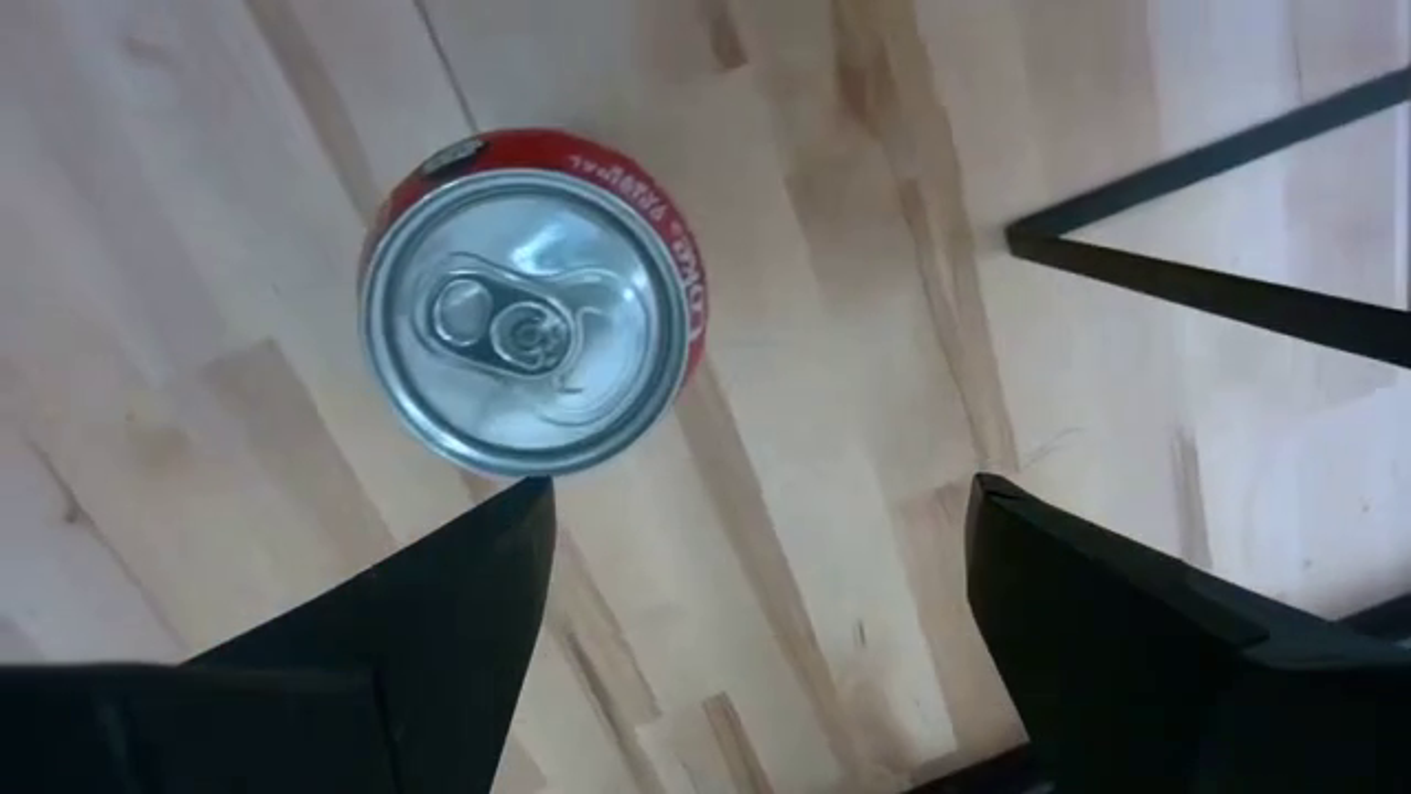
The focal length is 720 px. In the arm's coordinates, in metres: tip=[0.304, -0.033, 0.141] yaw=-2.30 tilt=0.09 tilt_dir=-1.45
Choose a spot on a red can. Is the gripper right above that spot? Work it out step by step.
Red can: pixel (530, 298)
Going straight down, the gripper lands at: (705, 324)
Gap right in the image: about -0.037 m
Gap up in the image: about 0.030 m
Image right, in the arm's axes = (cos(yaw), sin(yaw)) = (cos(-2.30), sin(-2.30)) = (-0.666, -0.746)
Image up, in the arm's axes = (-sin(yaw), cos(yaw)) = (0.746, -0.666)
Move = gap right * image right + gap up * image up = -0.037 * (-0.666, -0.746) + 0.030 * (0.746, -0.666) = (0.047, 0.008) m
Goal = tip + move = (0.304, -0.033) + (0.047, 0.008) = (0.351, -0.025) m
Distance to move = sqrt(0.047^2 + 0.008^2) = 0.048 m
Lined up (within 0.02 m)? 0.048 >= 0.02, so no
